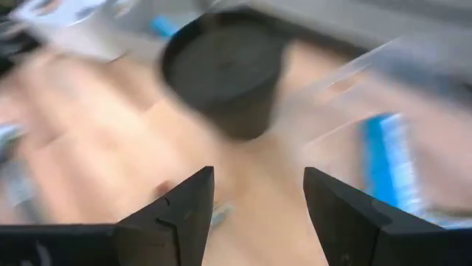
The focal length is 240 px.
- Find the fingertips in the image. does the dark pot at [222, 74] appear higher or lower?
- The dark pot at [222, 74] is higher in the image.
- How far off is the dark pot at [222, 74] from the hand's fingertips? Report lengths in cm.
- It's 13.5 centimetres.
